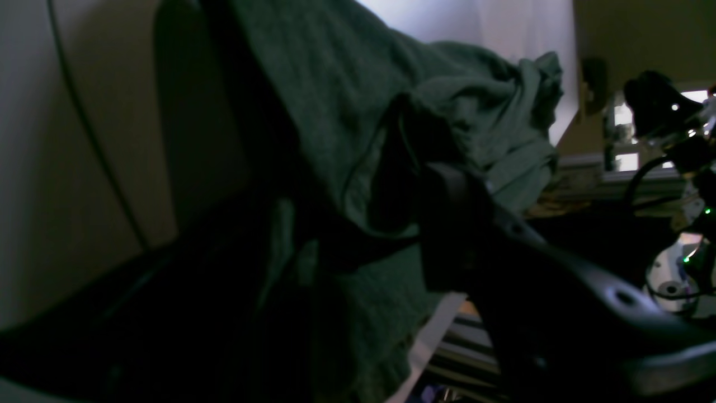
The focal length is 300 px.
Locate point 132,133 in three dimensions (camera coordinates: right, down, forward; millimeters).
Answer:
(-57, -18, 74)

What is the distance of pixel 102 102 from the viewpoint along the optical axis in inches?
2.72

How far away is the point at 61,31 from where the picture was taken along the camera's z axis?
63mm

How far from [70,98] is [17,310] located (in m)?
0.045

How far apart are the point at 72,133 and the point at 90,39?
0.070 ft

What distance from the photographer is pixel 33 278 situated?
62mm

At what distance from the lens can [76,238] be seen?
6.7cm

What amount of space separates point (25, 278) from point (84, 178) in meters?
0.023

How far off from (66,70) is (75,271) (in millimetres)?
44

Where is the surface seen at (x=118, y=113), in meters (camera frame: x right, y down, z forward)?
(-0.058, -0.022, 0.072)

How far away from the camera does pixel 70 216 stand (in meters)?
0.066

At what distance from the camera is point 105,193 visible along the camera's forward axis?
0.232 ft

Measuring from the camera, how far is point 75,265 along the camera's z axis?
67 mm

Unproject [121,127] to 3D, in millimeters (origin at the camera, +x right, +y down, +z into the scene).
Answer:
(-58, -18, 72)

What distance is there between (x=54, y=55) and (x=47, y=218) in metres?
0.034

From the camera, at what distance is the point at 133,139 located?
74mm

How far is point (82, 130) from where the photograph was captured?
0.066 metres
